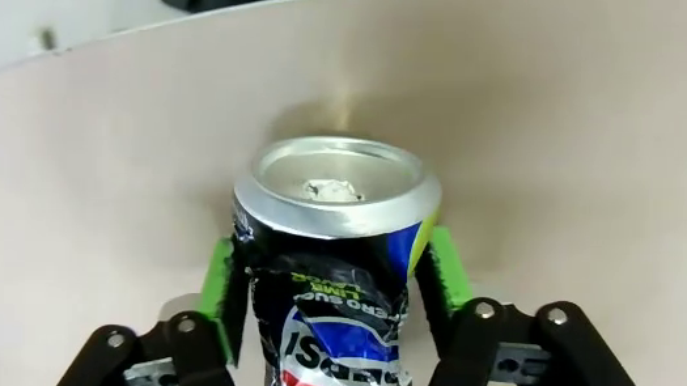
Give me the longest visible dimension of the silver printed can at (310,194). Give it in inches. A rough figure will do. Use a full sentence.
In the real world, the longest dimension of the silver printed can at (310,194) is about 2 inches.

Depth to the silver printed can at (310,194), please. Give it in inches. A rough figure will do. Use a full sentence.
The silver printed can at (310,194) sits 4 inches from the camera.

